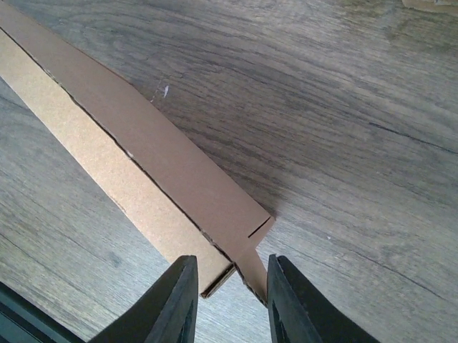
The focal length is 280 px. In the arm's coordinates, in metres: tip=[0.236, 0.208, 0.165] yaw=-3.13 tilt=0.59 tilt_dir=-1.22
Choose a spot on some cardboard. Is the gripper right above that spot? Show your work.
Cardboard: at (89, 112)
Going straight down, the gripper lands at: (270, 231)
Offset right in the image: about -0.074 m
Offset up in the image: about 0.068 m
Image right, in the arm's axes = (cos(yaw), sin(yaw)) = (cos(-3.13), sin(-3.13)) = (-1.000, -0.012)
Image up, in the arm's axes = (-sin(yaw), cos(yaw)) = (0.012, -1.000)
Move = offset right * image right + offset up * image up = -0.074 * (-1.000, -0.012) + 0.068 * (0.012, -1.000) = (0.075, -0.067) m
Target = tip + move = (0.236, 0.208) + (0.075, -0.067) = (0.311, 0.141) m
Distance to move = sqrt(0.075^2 + (-0.067)^2) = 0.101 m
Lined up (within 0.02 m)? 0.101 >= 0.02, so no
